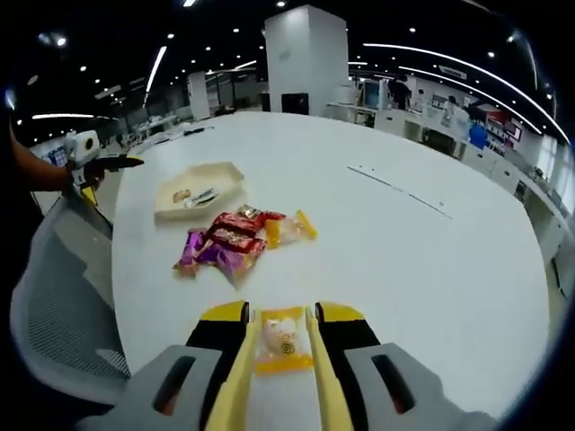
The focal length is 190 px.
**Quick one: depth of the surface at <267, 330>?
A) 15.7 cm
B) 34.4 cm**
A) 15.7 cm

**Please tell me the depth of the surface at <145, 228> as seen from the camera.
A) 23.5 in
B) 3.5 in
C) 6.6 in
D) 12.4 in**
D) 12.4 in

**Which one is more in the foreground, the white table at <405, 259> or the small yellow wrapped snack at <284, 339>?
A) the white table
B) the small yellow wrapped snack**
B) the small yellow wrapped snack

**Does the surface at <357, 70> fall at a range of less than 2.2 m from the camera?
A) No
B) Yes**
A) No

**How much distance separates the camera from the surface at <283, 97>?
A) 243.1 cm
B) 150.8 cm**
A) 243.1 cm

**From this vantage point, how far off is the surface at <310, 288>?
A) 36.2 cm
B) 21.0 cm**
B) 21.0 cm

